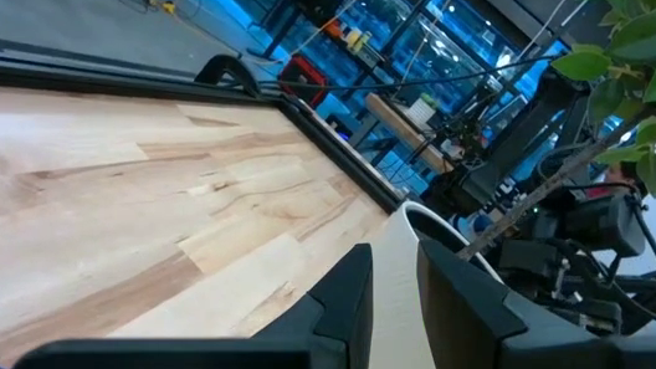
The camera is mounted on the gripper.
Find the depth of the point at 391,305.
Depth: 29.4 centimetres.

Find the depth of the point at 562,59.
Depth: 25.2 centimetres.

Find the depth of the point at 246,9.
Depth: 398.6 centimetres.

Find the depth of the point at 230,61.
Depth: 68.9 centimetres.

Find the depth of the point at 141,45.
Depth: 274.9 centimetres.

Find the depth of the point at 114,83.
Depth: 44.3 centimetres.

